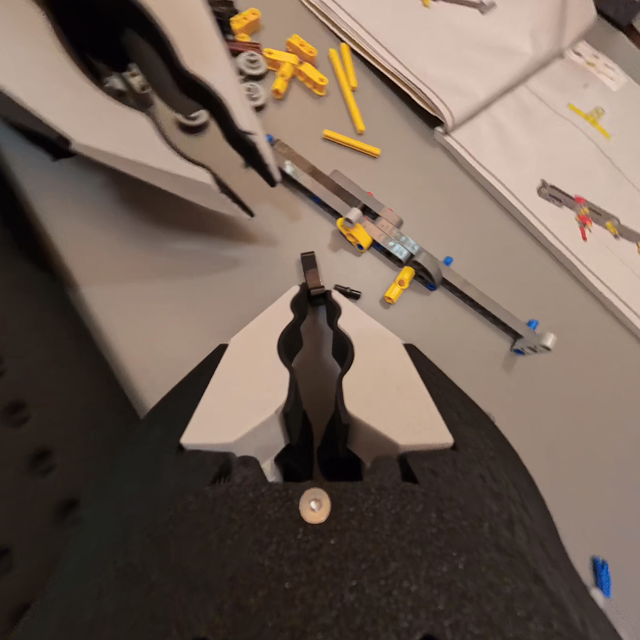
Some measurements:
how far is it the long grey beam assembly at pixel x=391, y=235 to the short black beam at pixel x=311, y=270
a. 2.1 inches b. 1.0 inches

a

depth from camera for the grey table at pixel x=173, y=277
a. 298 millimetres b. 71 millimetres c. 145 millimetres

c

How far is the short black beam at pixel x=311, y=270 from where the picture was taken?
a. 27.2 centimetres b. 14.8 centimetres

b

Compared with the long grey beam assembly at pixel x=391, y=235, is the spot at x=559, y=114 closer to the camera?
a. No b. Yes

a

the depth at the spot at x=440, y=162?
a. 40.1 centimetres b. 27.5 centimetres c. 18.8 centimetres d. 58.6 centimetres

c

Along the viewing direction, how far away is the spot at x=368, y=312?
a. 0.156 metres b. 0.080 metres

a

